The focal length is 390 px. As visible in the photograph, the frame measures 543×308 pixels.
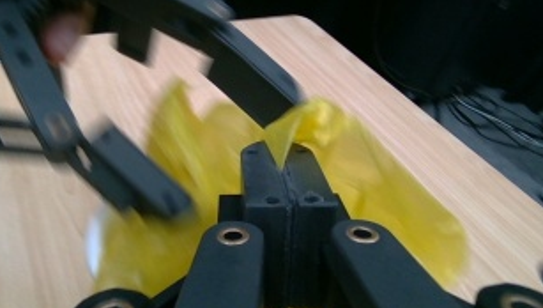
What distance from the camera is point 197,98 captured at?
47.1 centimetres

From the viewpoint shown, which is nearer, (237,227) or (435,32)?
(237,227)

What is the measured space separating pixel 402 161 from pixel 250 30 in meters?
0.325

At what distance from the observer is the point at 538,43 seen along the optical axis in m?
1.961

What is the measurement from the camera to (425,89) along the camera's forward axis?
169.2cm

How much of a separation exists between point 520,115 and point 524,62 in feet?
0.870

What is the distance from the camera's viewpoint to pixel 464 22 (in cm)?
148.4

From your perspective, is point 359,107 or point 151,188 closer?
point 151,188

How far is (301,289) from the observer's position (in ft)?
0.278

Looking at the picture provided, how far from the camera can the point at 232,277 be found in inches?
2.41

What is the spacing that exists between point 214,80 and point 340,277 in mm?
99

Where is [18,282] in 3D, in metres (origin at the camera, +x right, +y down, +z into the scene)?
(-0.187, 0.095, 0.269)

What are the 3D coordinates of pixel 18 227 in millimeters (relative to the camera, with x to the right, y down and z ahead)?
(-207, 60, 298)

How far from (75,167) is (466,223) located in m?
0.420

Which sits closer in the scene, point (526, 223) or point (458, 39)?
point (526, 223)

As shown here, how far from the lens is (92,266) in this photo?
0.957 ft

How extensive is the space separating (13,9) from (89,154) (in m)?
0.055

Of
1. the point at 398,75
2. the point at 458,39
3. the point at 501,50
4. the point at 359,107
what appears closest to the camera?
the point at 359,107

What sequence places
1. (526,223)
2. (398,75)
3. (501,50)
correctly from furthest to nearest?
1. (501,50)
2. (398,75)
3. (526,223)

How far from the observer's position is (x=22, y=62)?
10.5 cm

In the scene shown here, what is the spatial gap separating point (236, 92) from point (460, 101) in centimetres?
204.9

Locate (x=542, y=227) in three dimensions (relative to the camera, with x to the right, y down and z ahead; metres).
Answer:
(0.298, 0.081, 0.448)

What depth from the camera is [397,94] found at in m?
0.586
